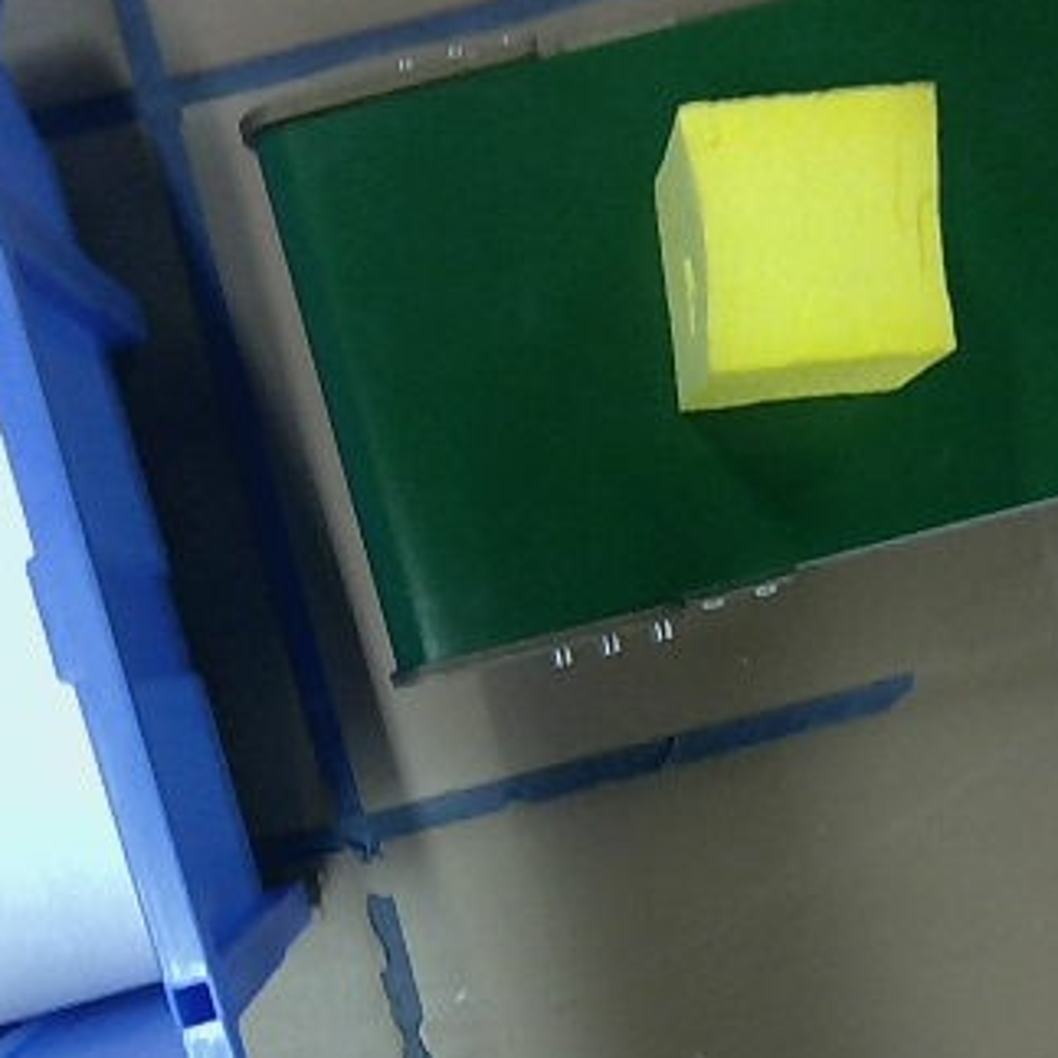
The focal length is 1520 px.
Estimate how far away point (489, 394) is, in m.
0.404
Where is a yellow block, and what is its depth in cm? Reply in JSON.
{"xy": [800, 230], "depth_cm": 34.9}
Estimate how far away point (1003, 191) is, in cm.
40.3
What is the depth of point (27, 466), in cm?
33.8
